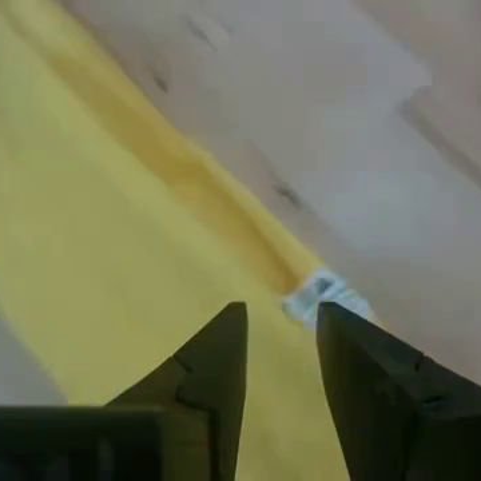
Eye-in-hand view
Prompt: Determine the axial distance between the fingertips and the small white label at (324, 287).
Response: 4.4 cm

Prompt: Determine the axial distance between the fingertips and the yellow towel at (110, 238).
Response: 6.6 cm

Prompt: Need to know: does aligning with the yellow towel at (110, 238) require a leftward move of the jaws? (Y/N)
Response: Y

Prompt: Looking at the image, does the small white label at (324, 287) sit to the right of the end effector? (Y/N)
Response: Y

